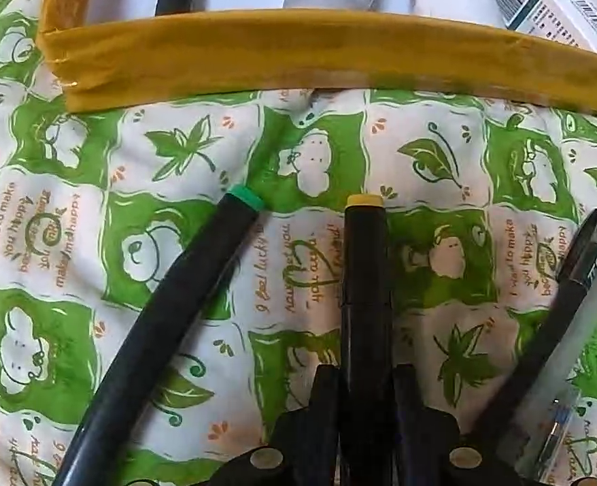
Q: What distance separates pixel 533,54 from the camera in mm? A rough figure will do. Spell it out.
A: One hundred twenty millimetres.
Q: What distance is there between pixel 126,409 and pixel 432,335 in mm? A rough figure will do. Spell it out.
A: Ninety-four millimetres.
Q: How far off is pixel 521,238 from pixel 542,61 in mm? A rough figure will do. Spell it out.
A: Sixty-eight millimetres.
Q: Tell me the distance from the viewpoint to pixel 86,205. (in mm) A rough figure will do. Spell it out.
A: One hundred twenty-four millimetres.
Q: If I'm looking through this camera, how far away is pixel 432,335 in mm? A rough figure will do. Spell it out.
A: One hundred twenty-five millimetres.
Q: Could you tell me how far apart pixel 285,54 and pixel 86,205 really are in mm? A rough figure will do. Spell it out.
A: Seventy-nine millimetres.
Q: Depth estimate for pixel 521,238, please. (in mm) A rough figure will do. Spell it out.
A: One hundred thirty-nine millimetres.
